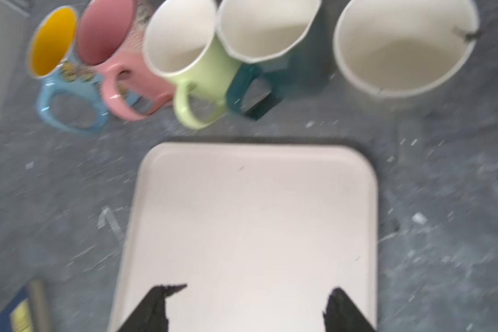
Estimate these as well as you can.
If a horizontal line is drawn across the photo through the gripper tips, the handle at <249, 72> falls above it.
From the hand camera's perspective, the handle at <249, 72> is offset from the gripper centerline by 0.021 m up.
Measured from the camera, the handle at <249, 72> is 0.237 m away.
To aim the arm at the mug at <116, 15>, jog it 0.145 m to the left and 0.049 m up.
